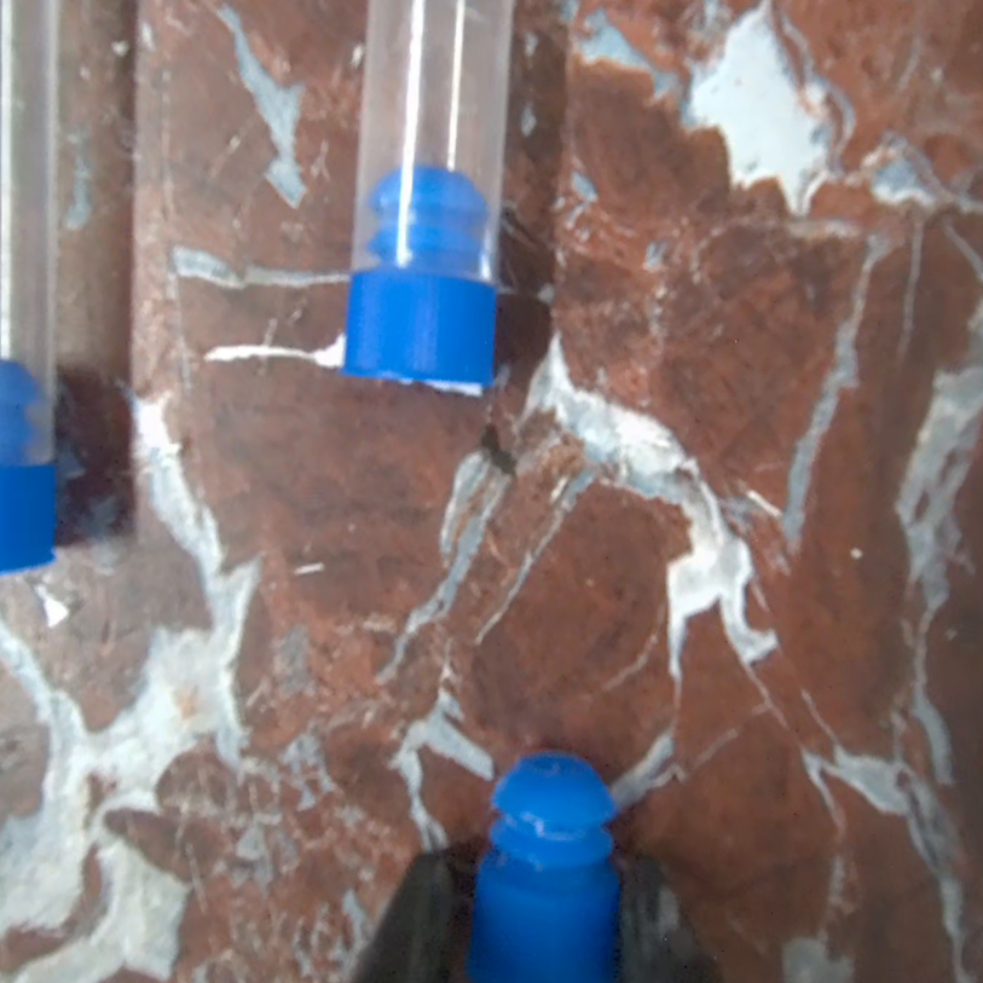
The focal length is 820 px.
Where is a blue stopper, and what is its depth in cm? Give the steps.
Location: (544, 944)
Edge pixels: (476, 880), (618, 890)
Span in the image = √((618 - 476)² + (890 - 880)²) = 142 px
True span ≈ 1.5 cm
Depth = focal length × true span / span in the image = 820 × 1.5 / 142 = 8.7 cm
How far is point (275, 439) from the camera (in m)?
0.10
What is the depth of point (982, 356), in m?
0.10
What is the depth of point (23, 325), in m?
0.09
